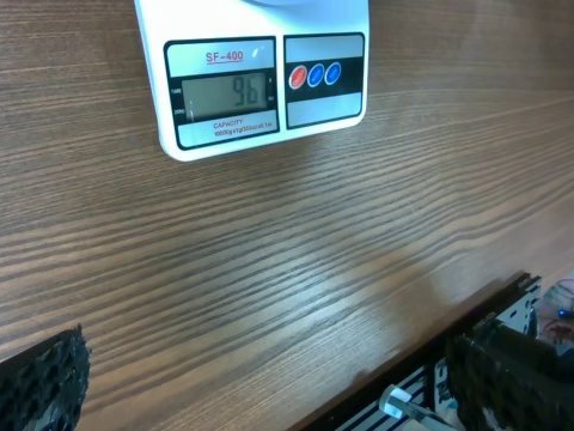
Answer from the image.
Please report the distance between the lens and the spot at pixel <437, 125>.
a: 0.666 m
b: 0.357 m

b

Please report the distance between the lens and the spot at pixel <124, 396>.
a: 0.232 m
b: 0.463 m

a

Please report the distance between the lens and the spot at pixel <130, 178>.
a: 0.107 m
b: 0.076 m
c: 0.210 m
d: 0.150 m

c

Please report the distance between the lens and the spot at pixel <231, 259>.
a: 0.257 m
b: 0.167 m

a

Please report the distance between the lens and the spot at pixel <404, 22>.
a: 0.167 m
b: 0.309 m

b

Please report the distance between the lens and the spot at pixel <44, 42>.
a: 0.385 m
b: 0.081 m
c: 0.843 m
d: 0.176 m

d

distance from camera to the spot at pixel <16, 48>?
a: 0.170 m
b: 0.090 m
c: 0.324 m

a

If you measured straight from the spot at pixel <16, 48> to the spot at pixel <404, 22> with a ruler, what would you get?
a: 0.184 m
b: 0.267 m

b

